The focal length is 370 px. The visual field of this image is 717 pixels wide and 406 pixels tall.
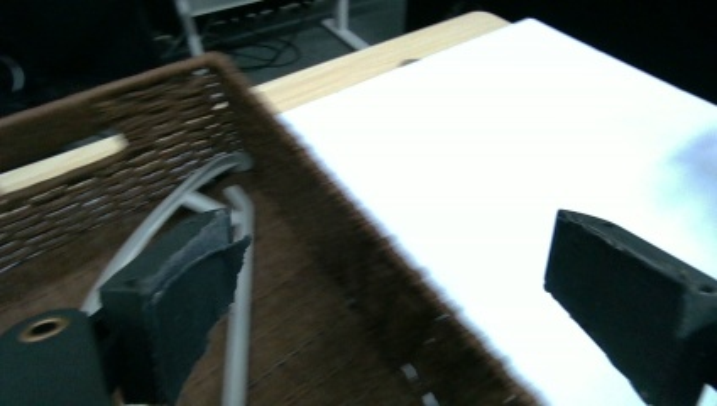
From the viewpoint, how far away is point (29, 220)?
0.879ft

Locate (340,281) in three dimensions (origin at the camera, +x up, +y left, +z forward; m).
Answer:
(-0.059, 0.014, 0.276)

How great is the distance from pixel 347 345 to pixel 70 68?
1543 mm

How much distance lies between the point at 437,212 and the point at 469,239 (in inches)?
1.60

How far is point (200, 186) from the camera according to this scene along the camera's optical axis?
1.120 feet

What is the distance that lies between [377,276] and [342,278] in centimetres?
6.5

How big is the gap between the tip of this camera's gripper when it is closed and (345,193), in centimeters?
9.5

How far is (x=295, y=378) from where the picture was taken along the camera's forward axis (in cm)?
24.9

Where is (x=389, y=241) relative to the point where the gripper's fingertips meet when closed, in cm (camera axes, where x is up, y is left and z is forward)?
(-1.2, -0.6, 7.4)

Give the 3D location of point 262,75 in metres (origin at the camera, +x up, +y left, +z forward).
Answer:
(0.589, 0.441, 1.685)

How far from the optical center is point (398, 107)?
460 millimetres

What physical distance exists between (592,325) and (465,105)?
0.424m

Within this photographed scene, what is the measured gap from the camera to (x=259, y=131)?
10.76 inches

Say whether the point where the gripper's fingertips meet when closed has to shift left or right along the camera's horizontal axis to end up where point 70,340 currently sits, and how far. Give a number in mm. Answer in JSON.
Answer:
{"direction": "left", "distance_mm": 53}

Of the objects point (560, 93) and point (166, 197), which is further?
point (560, 93)

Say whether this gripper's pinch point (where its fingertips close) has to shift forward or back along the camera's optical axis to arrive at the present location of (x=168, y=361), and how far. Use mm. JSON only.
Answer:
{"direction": "back", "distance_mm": 50}

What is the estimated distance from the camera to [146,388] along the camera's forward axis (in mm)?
62

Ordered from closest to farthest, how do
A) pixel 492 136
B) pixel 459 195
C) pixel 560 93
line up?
pixel 459 195 < pixel 492 136 < pixel 560 93

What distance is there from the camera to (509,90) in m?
0.495

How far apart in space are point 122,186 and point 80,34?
4.179 ft

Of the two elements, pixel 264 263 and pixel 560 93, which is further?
pixel 560 93

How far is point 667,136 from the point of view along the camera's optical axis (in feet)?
1.459

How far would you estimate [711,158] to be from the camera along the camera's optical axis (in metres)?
0.422

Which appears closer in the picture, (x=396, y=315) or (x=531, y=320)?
(x=396, y=315)

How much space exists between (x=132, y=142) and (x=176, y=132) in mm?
33

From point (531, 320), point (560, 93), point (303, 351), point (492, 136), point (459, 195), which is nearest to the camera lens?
point (303, 351)

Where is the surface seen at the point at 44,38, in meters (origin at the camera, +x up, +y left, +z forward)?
(0.539, 1.024, 1.189)
